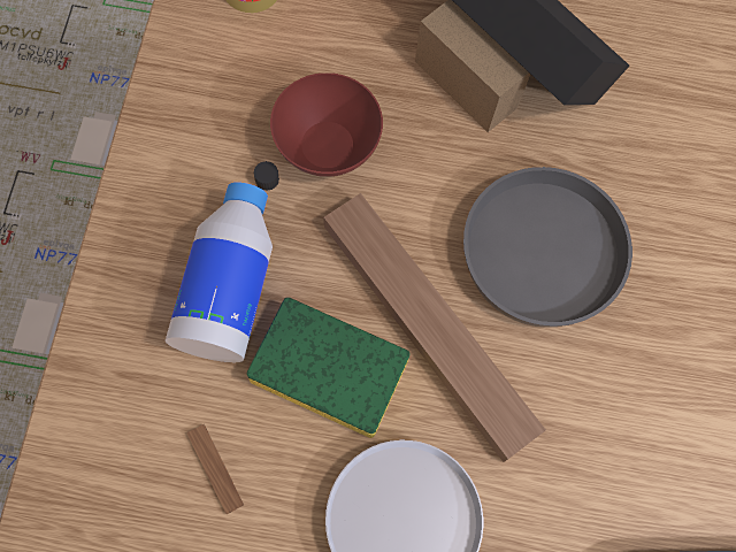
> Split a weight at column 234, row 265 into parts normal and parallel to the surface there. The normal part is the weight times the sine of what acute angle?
About 70 deg.
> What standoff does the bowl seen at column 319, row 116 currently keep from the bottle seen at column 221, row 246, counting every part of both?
About 0.03 meters.
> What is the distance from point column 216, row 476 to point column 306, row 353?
About 0.10 meters.
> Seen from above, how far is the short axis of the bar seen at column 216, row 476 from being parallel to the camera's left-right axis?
About 34 deg.
